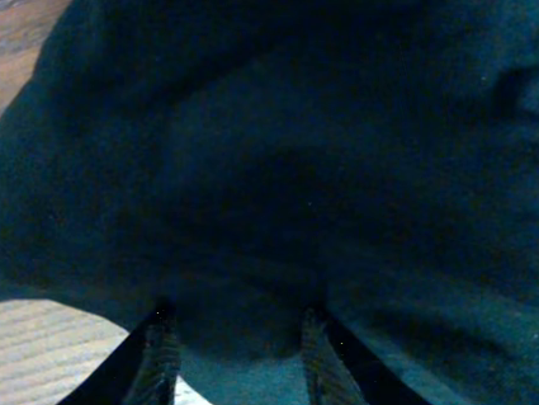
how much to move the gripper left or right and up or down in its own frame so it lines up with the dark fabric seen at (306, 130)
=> right 1.6 centimeters and up 4.1 centimeters
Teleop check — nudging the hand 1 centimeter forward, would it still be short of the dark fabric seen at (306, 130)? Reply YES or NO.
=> YES
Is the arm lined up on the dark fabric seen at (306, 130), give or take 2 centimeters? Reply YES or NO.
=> NO
